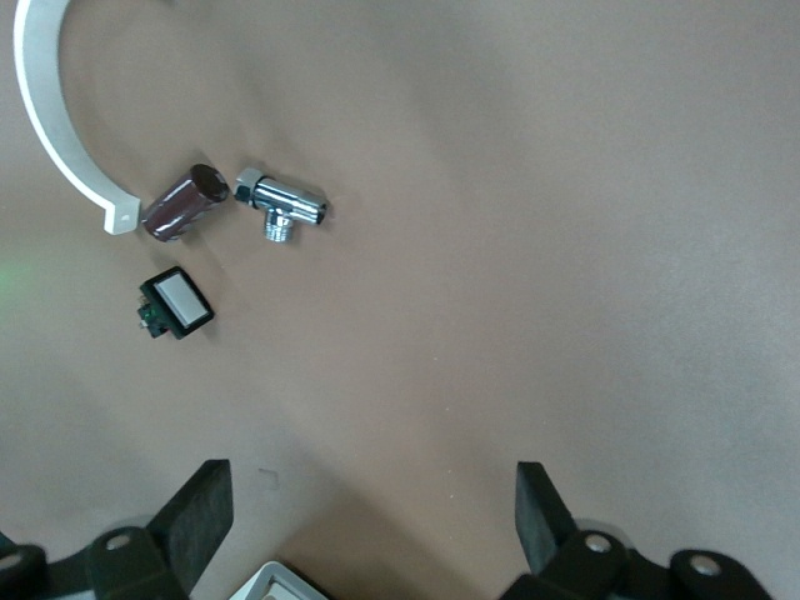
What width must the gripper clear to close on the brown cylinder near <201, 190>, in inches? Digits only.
1.0
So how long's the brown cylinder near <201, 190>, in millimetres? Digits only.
66
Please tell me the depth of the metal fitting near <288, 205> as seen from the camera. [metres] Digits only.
0.310
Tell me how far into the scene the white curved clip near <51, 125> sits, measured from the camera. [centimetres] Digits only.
34.8
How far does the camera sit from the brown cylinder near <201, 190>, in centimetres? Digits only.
31.9
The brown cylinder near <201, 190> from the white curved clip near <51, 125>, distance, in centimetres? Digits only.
13.6
